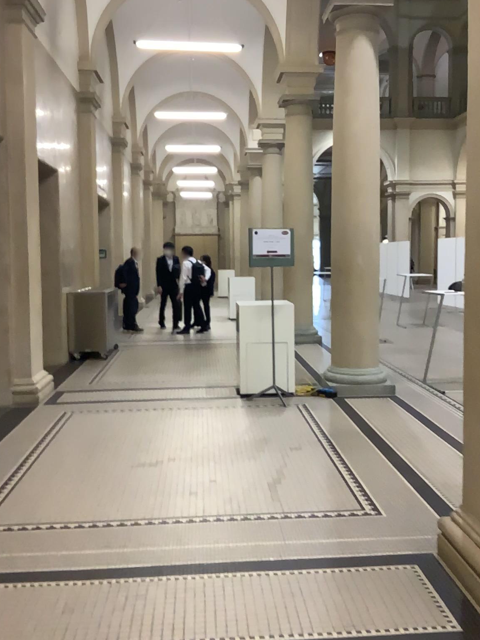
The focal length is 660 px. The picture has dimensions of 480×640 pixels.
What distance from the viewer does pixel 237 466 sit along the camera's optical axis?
468 cm

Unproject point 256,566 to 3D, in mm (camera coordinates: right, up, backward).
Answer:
(82, -1216, -3342)

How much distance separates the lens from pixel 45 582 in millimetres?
3228

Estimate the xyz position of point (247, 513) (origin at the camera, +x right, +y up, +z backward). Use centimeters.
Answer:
(4, -114, -398)

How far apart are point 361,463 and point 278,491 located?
742 mm

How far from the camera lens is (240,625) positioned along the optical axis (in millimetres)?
2821

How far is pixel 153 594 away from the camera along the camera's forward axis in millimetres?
3083

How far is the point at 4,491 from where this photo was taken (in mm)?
4306

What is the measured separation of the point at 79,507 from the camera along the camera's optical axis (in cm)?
408

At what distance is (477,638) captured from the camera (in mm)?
2708

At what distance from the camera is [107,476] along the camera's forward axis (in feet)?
14.9

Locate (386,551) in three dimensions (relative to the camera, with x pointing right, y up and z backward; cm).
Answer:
(76, -120, -349)

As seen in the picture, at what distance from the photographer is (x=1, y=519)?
12.9 feet
